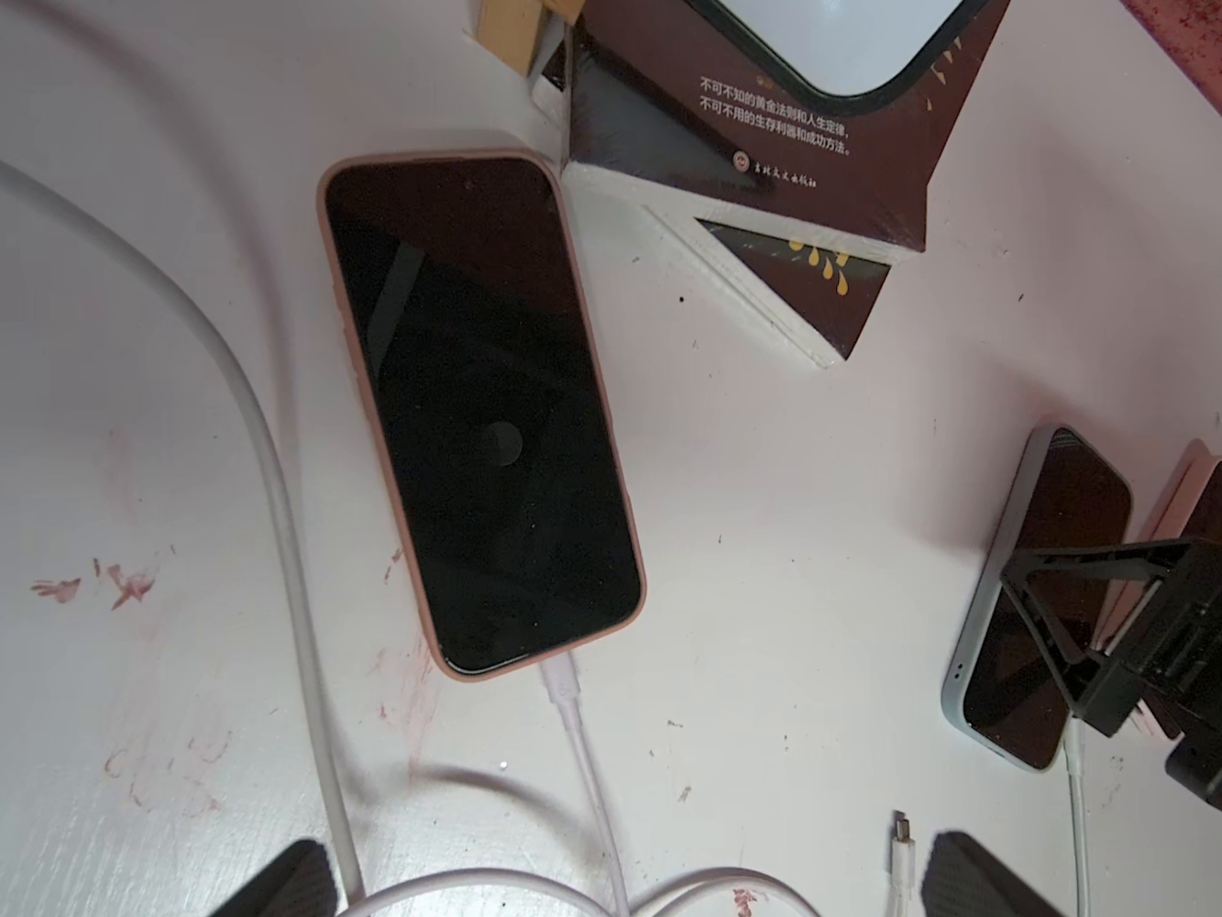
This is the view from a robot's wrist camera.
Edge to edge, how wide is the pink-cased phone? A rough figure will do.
approximately 73 mm
